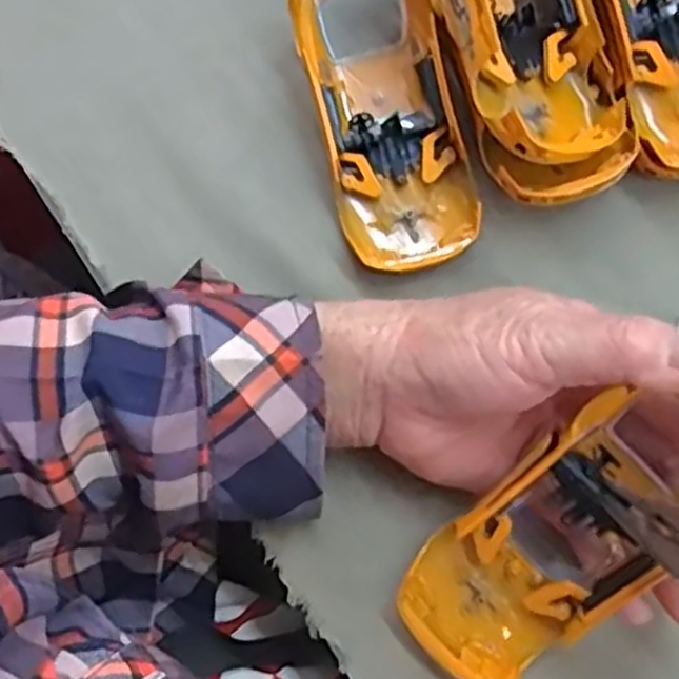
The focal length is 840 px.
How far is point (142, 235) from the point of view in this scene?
351mm

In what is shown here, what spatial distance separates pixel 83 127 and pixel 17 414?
152mm

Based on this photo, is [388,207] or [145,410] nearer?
[145,410]

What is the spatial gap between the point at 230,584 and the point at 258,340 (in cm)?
15.7

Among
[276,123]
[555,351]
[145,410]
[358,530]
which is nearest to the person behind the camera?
[555,351]

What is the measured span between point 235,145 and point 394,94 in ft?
0.232

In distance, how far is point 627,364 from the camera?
236mm

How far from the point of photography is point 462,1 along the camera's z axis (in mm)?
300

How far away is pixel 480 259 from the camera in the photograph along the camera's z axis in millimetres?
327

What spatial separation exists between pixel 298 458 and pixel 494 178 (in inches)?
5.14

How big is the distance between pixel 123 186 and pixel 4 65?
9.2cm

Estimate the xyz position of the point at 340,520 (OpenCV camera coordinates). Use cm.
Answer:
(0.0, 6.8, 31.2)

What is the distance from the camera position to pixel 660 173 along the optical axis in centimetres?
32.7

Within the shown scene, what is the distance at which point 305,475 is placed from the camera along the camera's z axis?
0.286 m

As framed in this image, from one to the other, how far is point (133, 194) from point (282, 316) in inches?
4.65

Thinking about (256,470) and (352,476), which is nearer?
(256,470)

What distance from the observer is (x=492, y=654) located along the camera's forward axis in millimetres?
293

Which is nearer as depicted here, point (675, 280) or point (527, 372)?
point (527, 372)

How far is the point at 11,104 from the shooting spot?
14.95 inches

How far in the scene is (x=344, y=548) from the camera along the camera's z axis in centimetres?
31.1

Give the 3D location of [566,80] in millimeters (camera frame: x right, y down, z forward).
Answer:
(87, -99, 323)

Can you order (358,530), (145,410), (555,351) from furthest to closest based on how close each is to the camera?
(358,530) > (145,410) > (555,351)

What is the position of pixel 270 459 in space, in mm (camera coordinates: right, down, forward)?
(-24, 41, 281)
